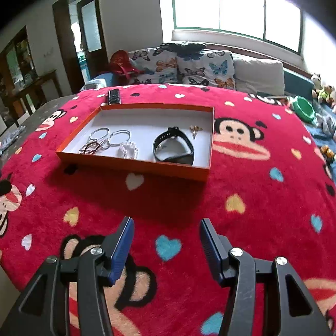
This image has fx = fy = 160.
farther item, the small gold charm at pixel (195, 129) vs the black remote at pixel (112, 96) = black remote
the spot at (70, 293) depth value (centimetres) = 12
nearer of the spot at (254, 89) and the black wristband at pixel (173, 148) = black wristband at pixel (173, 148)
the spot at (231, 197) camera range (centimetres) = 21
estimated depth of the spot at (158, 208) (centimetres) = 20
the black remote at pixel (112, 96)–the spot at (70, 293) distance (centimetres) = 51
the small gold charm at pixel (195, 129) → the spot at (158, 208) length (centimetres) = 18
